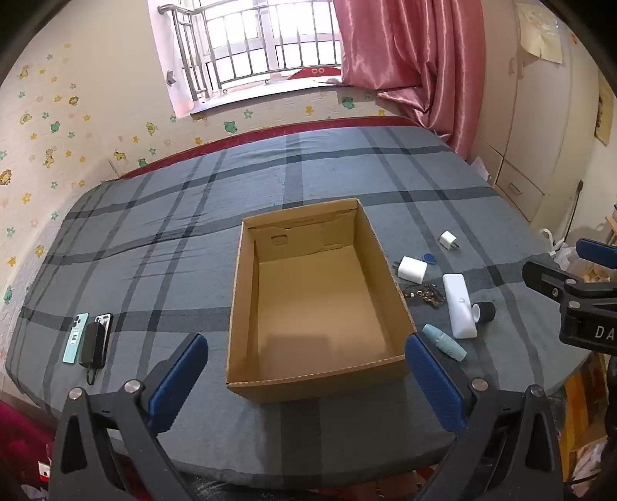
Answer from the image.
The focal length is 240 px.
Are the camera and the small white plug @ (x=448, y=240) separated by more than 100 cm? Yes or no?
No
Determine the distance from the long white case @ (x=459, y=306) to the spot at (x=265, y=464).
40.0 cm
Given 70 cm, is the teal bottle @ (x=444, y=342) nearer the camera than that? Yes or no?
Yes
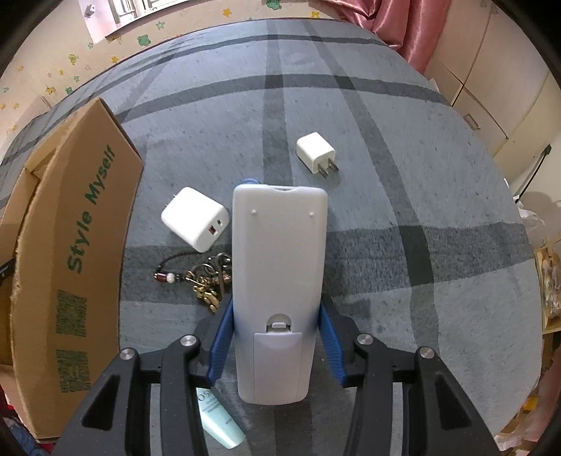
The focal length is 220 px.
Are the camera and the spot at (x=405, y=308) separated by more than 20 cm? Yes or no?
No
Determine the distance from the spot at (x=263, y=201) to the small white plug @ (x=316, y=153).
12.1 cm
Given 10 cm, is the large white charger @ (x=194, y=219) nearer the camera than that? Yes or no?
No
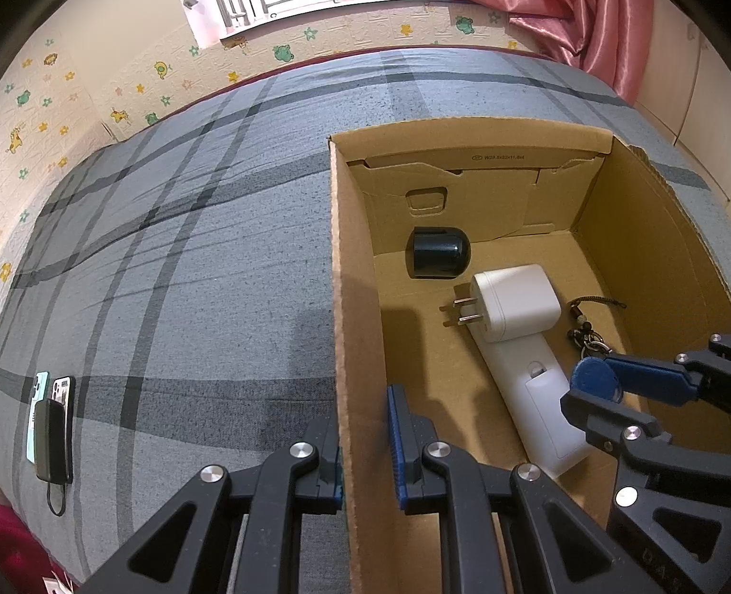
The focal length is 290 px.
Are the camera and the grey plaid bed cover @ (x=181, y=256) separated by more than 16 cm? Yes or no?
Yes
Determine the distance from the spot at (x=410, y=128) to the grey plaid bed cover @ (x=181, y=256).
28.8 cm
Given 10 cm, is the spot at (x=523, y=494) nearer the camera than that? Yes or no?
Yes
